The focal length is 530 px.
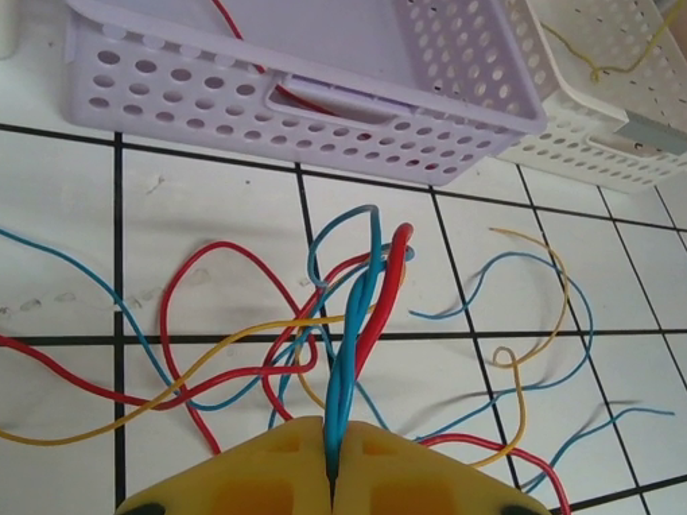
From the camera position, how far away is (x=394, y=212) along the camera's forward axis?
0.332 meters

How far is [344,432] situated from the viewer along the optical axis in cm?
8.3

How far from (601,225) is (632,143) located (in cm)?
7.2

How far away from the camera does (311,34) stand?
36.4 cm

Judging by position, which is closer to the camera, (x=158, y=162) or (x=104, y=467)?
(x=104, y=467)

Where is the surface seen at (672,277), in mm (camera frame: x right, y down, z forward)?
(285, 17, 471)

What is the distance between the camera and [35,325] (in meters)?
0.203

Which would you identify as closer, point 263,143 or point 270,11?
point 263,143

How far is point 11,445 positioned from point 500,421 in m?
0.238

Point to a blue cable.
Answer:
(352, 333)

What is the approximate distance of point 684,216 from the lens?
1.763 feet

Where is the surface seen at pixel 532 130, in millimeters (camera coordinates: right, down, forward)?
(103, -70, 295)

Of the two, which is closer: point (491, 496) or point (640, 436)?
point (491, 496)

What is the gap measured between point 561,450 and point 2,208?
316 mm

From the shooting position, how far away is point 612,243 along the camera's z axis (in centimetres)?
44.5

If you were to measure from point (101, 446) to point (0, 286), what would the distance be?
0.075m

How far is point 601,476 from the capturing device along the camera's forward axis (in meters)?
0.321

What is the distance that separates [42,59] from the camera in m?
0.256
